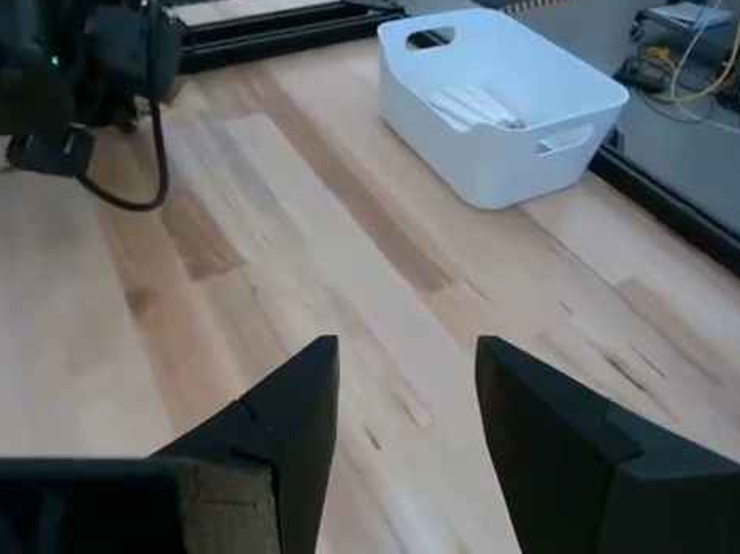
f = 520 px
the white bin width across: 213 mm.
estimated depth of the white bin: 526 mm.
